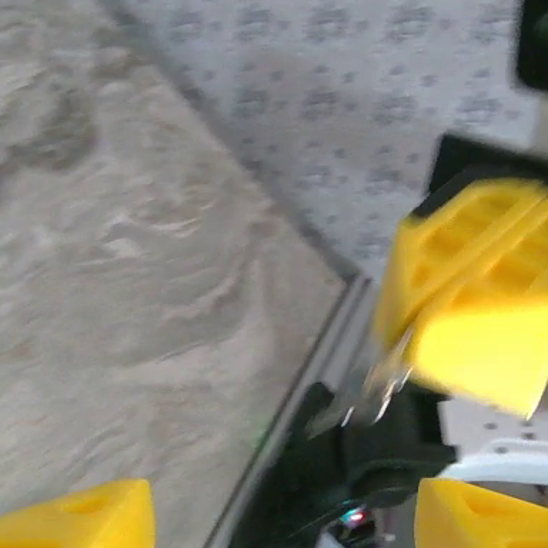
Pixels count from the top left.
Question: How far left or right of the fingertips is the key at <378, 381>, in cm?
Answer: right: 2.4

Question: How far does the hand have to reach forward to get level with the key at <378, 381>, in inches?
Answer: 2.0

